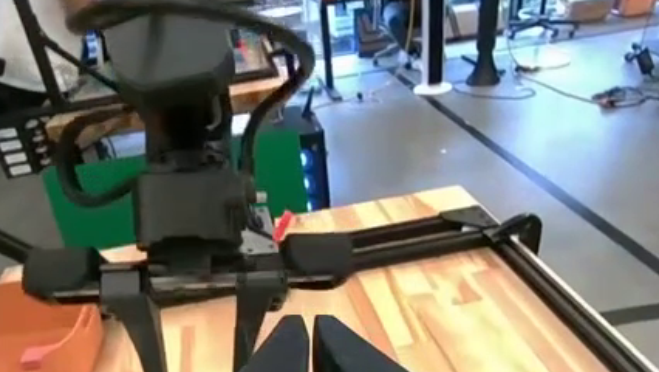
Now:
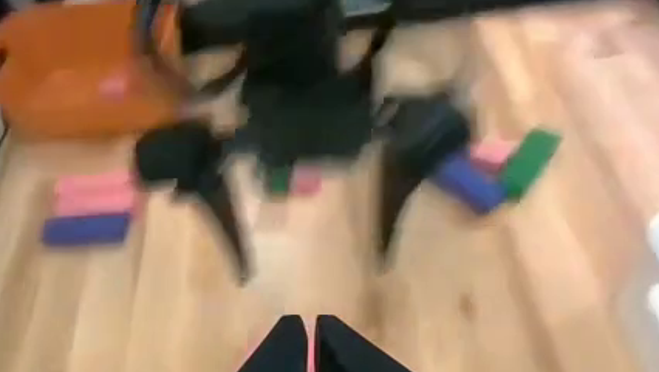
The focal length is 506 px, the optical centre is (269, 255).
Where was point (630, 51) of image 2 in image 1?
[484, 297]
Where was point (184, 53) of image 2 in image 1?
[106, 317]
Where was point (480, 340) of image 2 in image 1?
out of view
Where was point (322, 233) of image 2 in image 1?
out of view
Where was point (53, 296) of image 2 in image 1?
out of view
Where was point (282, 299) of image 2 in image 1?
out of view
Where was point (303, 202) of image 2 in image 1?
out of view
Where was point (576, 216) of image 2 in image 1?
out of view
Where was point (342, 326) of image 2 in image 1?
on the gripper
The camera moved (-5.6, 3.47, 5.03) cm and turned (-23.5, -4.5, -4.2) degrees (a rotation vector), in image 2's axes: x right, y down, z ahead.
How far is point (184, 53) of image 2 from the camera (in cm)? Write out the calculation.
Same point in image 1: (106, 317)
Lens distortion: small
With the camera's turn undone = (106, 317) rotated by (23.5, 4.5, 4.2) degrees = (147, 95)
Disparity in y = 95 − 53 = 42 px
Pixels from centre = 95 − 255 = -160 px
Depth = (focal length × move down − pixels from centre × move ahead) ÷ disparity = (506 × 3.47 − (-160) × 5.03) ÷ 42 = (1755.82 − (-804.8)) ÷ 42 = 2560.62 ÷ 42 = 61.0 cm
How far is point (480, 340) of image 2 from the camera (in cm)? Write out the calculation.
Same point in image 1: out of view, so can't triangulate
Depth by eye ≈ 35.0 cm
